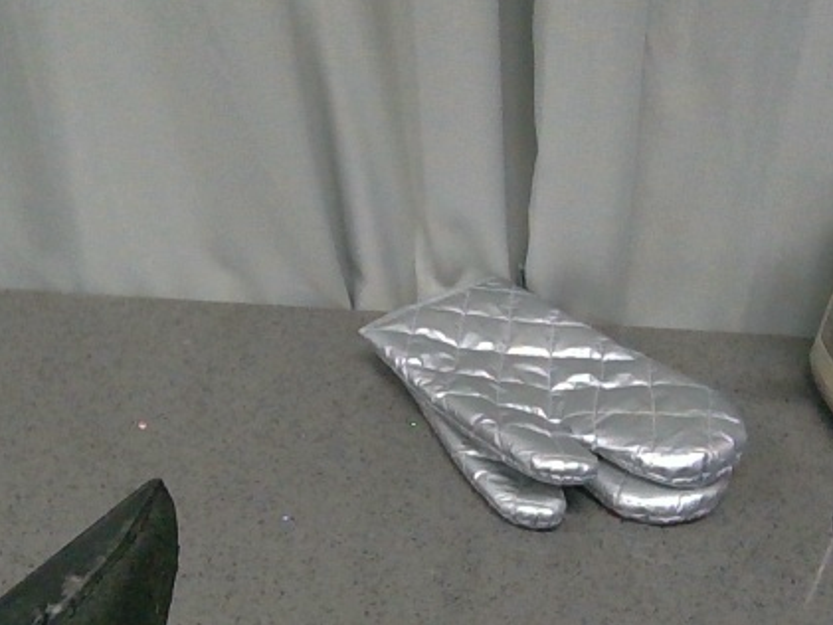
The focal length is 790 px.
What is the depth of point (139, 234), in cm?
67.9
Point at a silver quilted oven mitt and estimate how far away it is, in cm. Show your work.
Position in the image: (531, 382)
Edge pixels: (391, 313), (713, 484)
Span in pixels = sqrt((713 - 391)**2 + (484 - 313)**2) = 365 px
Physical span ~ 26.9 cm
Depth = focal length * physical span / span in pixels = 790 * 26.9 / 365 = 58.2 cm
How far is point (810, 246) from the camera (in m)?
0.633
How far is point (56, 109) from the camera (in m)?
0.622
